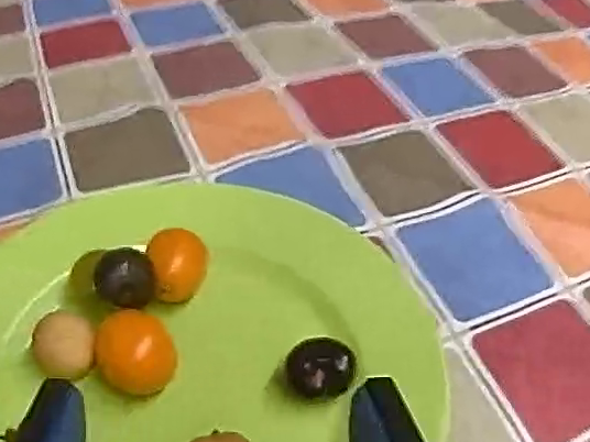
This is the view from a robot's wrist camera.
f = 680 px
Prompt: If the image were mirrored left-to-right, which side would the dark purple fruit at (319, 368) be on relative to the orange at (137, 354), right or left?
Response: left

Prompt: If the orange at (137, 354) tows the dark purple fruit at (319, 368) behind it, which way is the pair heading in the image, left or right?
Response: left

